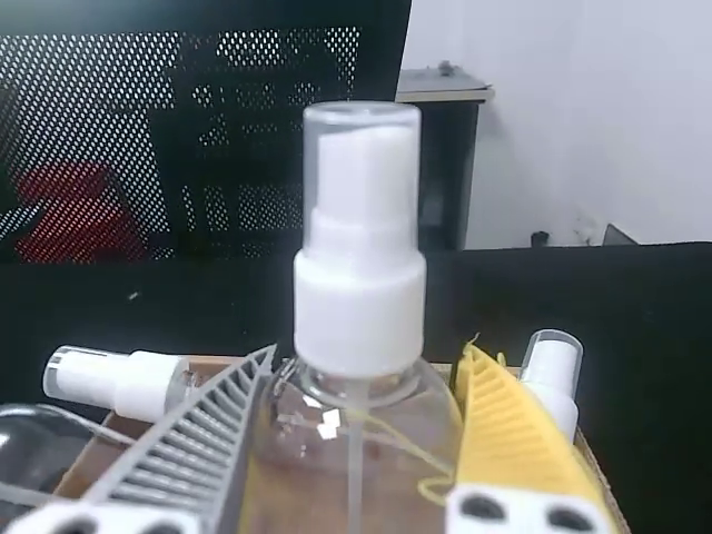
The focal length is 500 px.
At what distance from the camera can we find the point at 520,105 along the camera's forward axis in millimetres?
1713

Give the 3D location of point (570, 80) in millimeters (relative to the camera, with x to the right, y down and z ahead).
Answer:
(737, -586, 1649)

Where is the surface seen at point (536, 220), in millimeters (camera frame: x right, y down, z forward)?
(712, -148, 1864)

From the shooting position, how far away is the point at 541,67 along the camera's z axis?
1.656m

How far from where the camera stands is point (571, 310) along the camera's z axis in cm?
35.2

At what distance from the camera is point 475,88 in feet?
5.194

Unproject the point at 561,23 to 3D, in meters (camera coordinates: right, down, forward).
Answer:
(0.686, -0.746, 1.597)

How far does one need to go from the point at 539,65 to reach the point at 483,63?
0.177 meters

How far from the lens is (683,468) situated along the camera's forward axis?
22.9 centimetres

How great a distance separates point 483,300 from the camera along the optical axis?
36.3 centimetres

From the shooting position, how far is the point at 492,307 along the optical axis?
1.164 ft

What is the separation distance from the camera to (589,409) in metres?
0.265

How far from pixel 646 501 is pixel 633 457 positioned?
0.081 feet

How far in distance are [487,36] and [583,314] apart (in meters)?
1.571

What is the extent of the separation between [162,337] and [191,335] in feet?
0.059

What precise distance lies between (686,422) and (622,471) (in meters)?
0.056

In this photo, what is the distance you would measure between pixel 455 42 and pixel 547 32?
290mm

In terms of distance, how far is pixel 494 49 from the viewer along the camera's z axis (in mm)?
1682
